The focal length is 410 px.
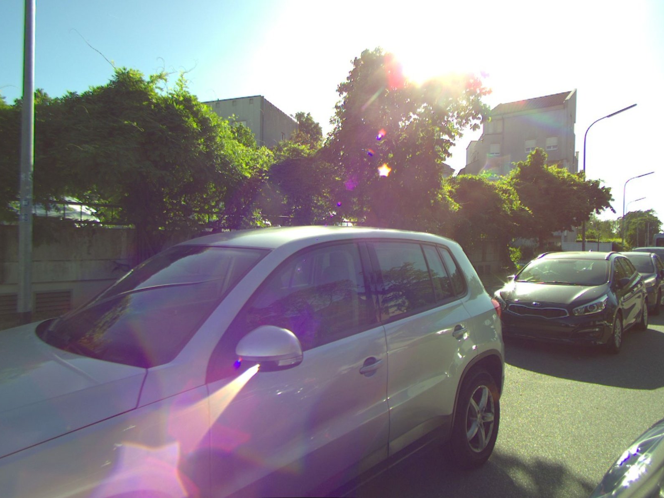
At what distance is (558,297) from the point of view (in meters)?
6.27

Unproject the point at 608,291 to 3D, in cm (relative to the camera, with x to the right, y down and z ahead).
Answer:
(411, 60, 641)

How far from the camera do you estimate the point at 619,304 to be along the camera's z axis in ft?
20.3

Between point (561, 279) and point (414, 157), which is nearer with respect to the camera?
point (561, 279)

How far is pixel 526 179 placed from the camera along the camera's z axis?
75.3 ft

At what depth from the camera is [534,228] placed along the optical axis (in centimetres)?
2168

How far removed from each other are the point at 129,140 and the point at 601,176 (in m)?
23.1

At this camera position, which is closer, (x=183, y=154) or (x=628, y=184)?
(x=183, y=154)

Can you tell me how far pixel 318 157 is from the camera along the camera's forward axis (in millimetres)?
12024

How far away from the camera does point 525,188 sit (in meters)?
22.2

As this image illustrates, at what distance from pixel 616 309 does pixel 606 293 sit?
10.4 inches

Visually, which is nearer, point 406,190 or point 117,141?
point 117,141

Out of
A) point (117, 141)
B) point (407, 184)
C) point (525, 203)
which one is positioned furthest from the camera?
point (525, 203)

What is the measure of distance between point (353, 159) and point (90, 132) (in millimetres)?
6703

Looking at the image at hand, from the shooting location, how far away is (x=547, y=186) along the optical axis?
22.3 m

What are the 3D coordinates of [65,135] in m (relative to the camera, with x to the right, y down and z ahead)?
(-4.64, -1.90, 6.88)

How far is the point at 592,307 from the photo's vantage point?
244 inches

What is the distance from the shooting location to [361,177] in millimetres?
11960

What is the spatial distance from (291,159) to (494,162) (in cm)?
4436

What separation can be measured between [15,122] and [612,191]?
81.4 feet

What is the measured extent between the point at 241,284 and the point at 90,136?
16.8ft

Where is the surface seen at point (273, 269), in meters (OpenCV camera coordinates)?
(-0.41, 0.13, 2.81)

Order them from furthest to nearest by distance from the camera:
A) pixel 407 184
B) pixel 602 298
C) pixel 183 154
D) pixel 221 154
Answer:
pixel 407 184 → pixel 221 154 → pixel 183 154 → pixel 602 298
